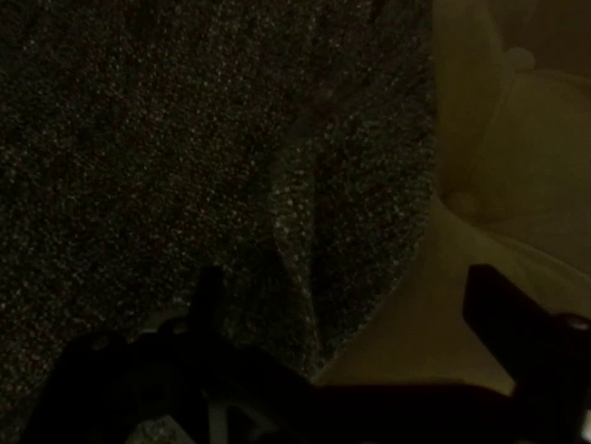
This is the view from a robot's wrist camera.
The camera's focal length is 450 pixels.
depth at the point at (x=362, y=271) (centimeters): 17.1
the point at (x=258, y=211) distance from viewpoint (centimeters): 19.1
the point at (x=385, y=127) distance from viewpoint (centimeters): 18.5
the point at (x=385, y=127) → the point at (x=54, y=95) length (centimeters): 15.0
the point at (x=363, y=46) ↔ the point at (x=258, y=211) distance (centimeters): 8.9
